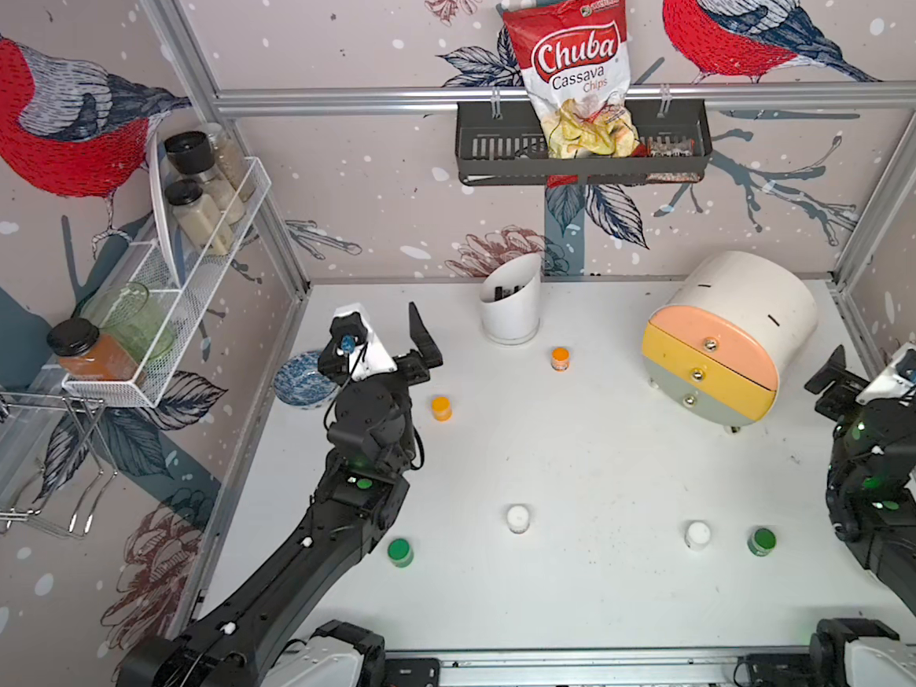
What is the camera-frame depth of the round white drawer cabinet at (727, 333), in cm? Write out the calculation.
Physical span ≈ 29.3 cm
Opposite edges: (687, 413), (767, 253)
Span in pixels = √((767 − 687)² + (413 − 253)²) = 179 px
Focal length ≈ 570 px
Depth = focal length × physical span ÷ span in pixels = 570 × 29.3 ÷ 179 = 93.3 cm
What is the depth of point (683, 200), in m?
1.157
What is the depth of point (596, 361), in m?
1.085
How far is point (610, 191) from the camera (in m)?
1.140
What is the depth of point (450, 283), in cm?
125.3
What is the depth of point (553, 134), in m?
0.884
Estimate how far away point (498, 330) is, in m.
1.086
